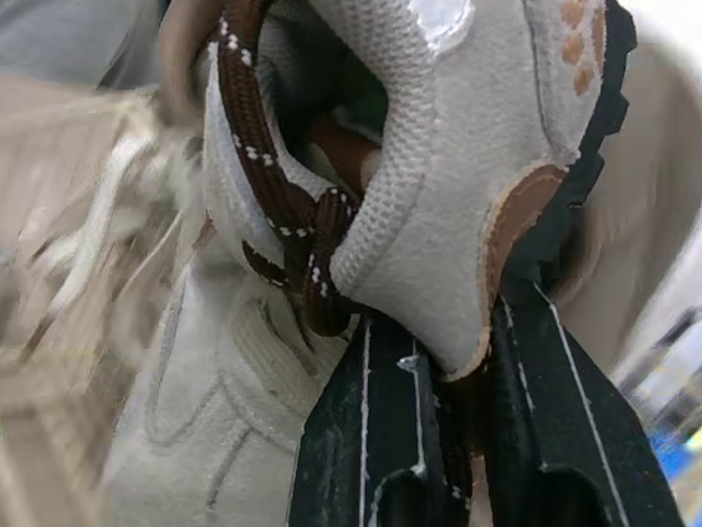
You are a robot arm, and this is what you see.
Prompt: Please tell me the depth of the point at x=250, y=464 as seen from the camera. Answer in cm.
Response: The point at x=250, y=464 is at a depth of 10.0 cm.

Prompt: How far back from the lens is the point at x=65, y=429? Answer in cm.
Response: From the lens, the point at x=65, y=429 is about 31.0 cm away.

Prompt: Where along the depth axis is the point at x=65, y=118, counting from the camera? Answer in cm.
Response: In camera coordinates, the point at x=65, y=118 has a depth of 23.5 cm.

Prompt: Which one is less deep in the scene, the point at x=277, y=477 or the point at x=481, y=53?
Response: Between the point at x=277, y=477 and the point at x=481, y=53, the one that comes first in depth is the point at x=481, y=53.

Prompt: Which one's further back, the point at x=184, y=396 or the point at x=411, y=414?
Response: Of the point at x=184, y=396 and the point at x=411, y=414, the more distant from the viewpoint is the point at x=184, y=396.

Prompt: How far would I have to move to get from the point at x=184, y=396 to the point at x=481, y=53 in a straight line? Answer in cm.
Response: Measured in 3D, the distance from the point at x=184, y=396 to the point at x=481, y=53 is 8.0 cm.

